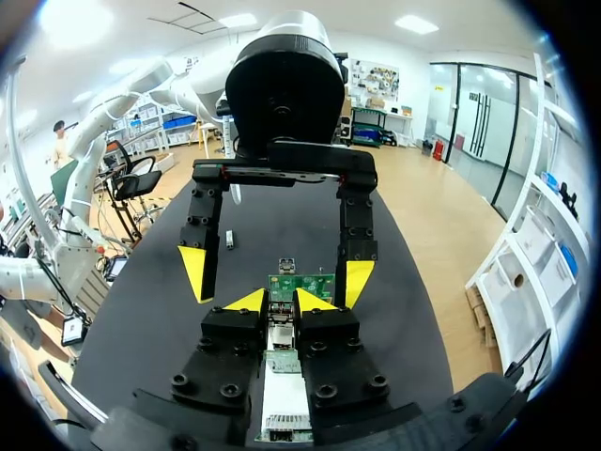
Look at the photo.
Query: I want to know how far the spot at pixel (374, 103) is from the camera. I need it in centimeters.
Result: 321.3 cm
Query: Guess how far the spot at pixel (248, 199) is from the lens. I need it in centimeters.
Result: 56.6 cm
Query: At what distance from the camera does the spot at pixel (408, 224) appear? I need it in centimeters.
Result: 157.1 cm
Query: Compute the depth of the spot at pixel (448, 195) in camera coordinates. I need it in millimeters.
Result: 1952 mm
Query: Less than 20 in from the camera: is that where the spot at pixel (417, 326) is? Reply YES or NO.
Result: YES
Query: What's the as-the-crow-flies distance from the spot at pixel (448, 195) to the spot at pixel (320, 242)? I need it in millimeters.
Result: 2545 mm
